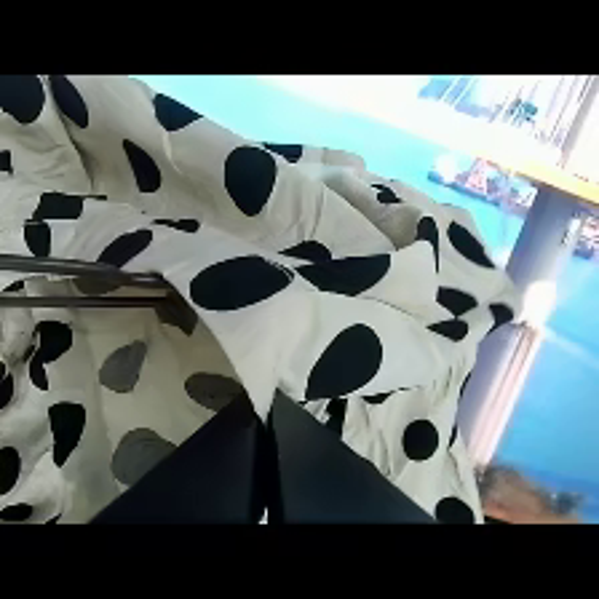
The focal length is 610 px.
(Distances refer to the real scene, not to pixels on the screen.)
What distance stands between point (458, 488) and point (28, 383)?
312 mm

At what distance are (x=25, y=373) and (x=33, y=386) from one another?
1.0cm

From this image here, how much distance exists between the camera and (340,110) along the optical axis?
386mm

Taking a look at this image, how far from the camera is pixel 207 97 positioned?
14.96 inches

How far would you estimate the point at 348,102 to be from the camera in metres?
0.385

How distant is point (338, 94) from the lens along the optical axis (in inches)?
15.08

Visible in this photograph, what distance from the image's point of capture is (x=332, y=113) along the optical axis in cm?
38.6

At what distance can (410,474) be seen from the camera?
427mm

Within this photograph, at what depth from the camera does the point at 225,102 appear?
1.252 ft

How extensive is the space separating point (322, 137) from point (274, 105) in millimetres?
36

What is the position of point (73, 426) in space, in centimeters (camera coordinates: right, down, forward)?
(-12.0, 6.1, 39.7)

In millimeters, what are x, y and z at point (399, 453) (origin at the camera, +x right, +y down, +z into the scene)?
(97, 83, 422)

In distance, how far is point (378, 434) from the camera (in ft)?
1.373

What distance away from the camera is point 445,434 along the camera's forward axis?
41.9cm

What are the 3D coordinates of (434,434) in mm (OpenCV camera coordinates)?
(119, 70, 418)

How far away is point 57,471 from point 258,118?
26.1cm
